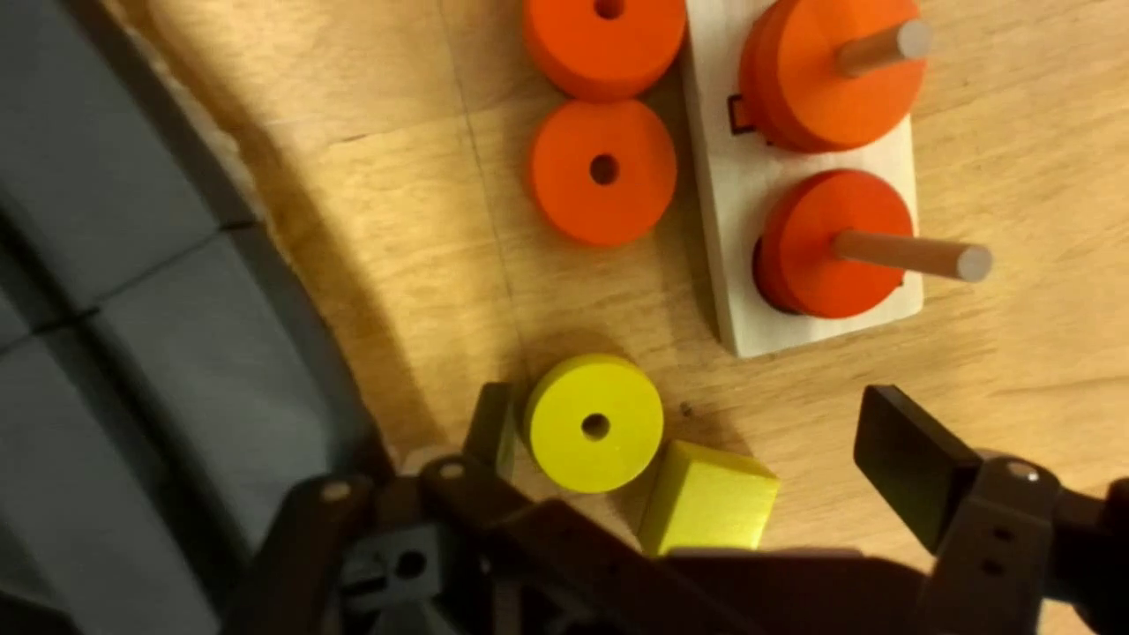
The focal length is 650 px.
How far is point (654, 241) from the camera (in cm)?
17.3
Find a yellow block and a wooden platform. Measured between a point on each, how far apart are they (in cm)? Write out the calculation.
Yellow block: pixel (719, 503), depth ≈ 17.2 cm
Wooden platform: pixel (736, 212), depth ≈ 16.2 cm
Offset in the image plane ≈ 7.6 cm
Depth offset = 17.2 - 16.2 = 1.0 cm
Total distance = √(offset in the image plane² + depth offset²) = √(7.6² + 1.0²) = 7.7 cm
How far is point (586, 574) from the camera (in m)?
0.08
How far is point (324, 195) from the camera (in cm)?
15.8
